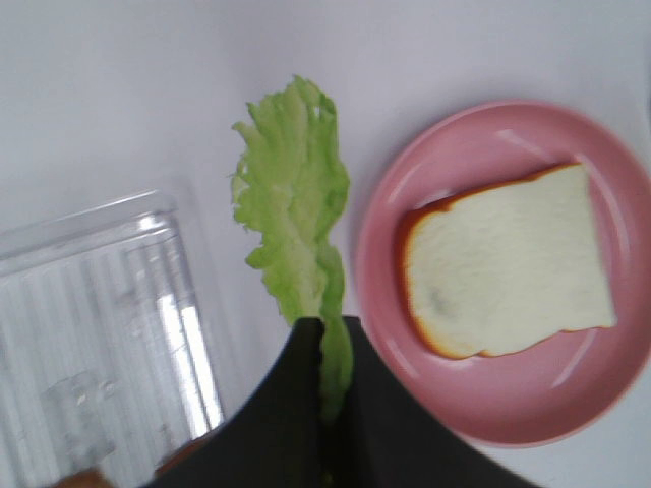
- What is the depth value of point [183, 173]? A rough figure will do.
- 31 cm.
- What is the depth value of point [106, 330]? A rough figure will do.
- 30 cm.
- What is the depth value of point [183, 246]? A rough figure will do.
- 31 cm.
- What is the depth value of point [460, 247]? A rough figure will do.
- 31 cm.
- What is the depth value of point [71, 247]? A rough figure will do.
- 30 cm.
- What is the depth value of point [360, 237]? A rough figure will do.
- 30 cm.
